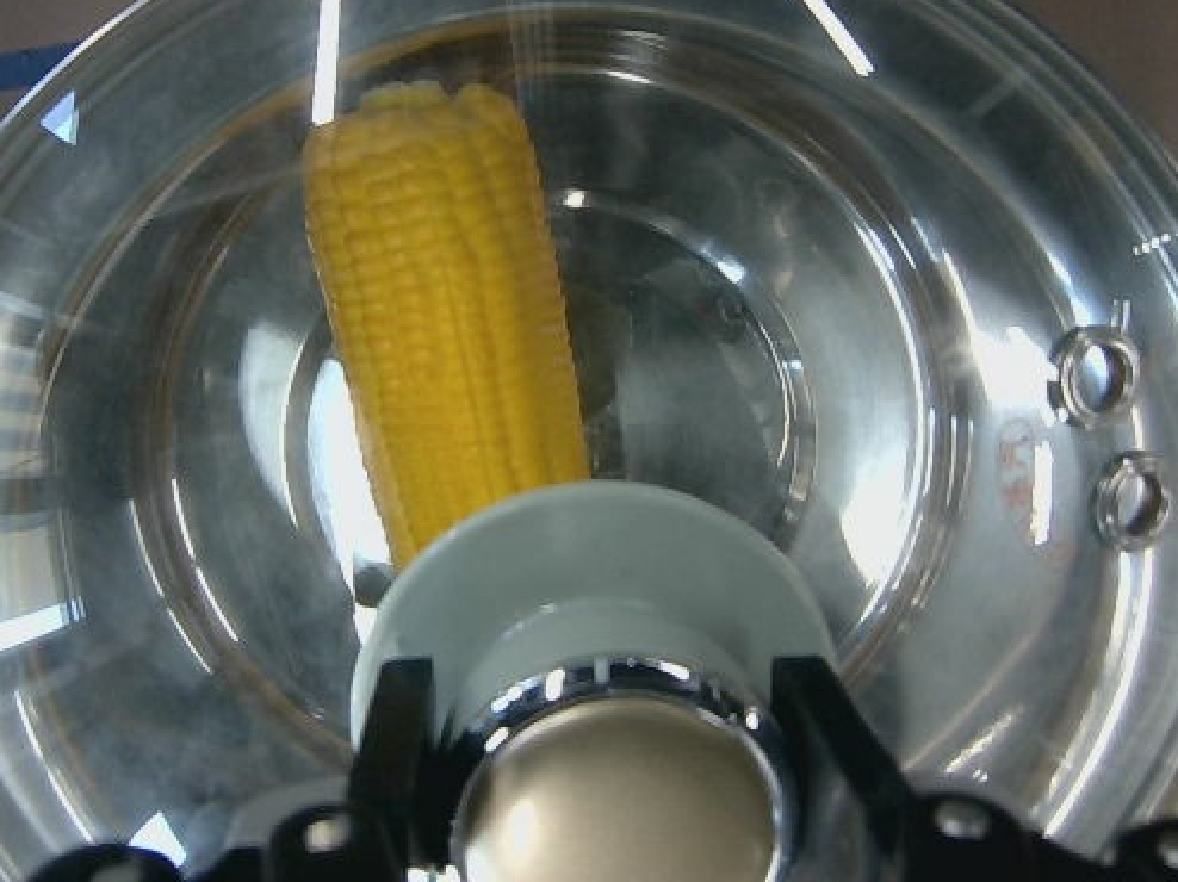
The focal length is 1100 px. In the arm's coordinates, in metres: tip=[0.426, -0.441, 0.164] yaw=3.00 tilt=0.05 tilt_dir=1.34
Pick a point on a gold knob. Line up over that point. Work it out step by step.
Gold knob: at (625, 799)
Spot straight below the gripper: (604, 716)
Offset right in the image: about 0.001 m
Offset up in the image: about 0.005 m, after correcting for the viewing angle (in raw pixels, the point is below the landing spot)
Image right, in the arm's axes = (cos(yaw), sin(yaw)) = (cos(3.00), sin(3.00)) = (-0.990, 0.141)
Image up, in the arm's axes = (-sin(yaw), cos(yaw)) = (-0.141, -0.990)
Move = offset right * image right + offset up * image up = 0.001 * (-0.990, 0.141) + 0.005 * (-0.141, -0.990) = (-0.002, -0.005) m
Goal = tip + move = (0.426, -0.441) + (-0.002, -0.005) = (0.424, -0.446) m
Length of the move = sqrt((-0.002)^2 + (-0.005)^2) = 0.005 m
Lined up to begin with (within 0.02 m)? 0.005 < 0.02, so yes
